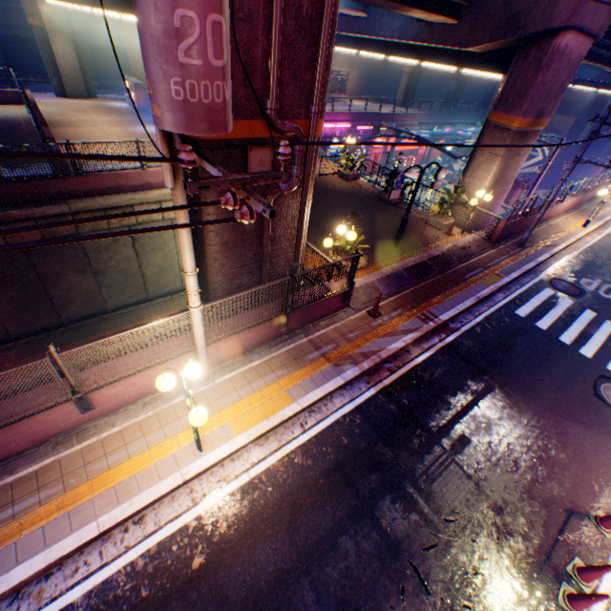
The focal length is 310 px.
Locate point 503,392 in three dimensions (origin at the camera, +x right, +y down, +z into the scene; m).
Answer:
(5.49, 2.42, 8.47)

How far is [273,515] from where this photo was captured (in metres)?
5.64

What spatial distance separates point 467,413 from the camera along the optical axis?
25.6ft

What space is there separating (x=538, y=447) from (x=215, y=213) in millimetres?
9437

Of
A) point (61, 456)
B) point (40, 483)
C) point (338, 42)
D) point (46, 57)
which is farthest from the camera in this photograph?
point (46, 57)

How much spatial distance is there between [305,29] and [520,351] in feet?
34.3

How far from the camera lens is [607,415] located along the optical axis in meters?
8.32

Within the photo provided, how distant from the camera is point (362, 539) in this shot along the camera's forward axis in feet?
18.1

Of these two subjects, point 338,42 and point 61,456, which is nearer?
point 61,456

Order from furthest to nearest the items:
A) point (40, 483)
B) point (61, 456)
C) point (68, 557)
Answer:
1. point (61, 456)
2. point (40, 483)
3. point (68, 557)

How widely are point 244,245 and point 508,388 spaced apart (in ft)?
27.2

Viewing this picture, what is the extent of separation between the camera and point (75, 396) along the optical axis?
5602 mm

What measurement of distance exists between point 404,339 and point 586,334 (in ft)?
23.8

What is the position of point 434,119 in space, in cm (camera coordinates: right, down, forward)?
(1789, -2568, 4225)

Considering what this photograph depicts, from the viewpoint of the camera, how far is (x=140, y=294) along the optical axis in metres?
17.1

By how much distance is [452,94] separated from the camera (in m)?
55.8

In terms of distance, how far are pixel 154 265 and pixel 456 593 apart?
675 inches

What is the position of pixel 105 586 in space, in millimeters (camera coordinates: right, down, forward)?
(-3059, 4300, 4672)

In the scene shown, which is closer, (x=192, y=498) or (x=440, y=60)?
(x=192, y=498)

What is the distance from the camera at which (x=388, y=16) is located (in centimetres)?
1520

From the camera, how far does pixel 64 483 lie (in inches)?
214

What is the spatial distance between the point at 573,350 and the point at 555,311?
216 cm

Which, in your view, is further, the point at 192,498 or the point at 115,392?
the point at 115,392
